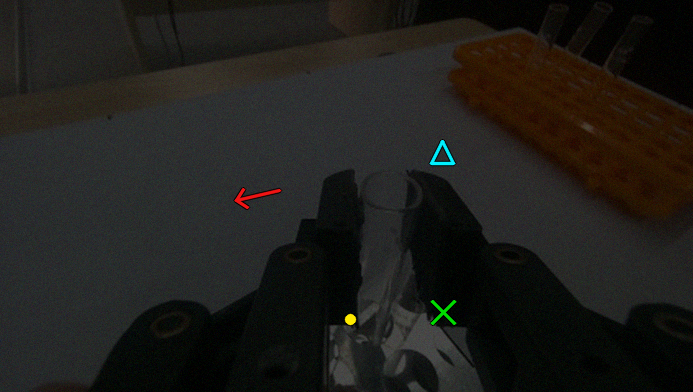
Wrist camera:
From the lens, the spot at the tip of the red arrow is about 10.2 inches away.
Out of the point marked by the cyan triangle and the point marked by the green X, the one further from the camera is the point marked by the cyan triangle.
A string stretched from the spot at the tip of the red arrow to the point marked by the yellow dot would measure 7.5 inches.
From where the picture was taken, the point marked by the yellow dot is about 3.5 inches away.
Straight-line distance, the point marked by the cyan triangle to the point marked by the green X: 10.1 inches.
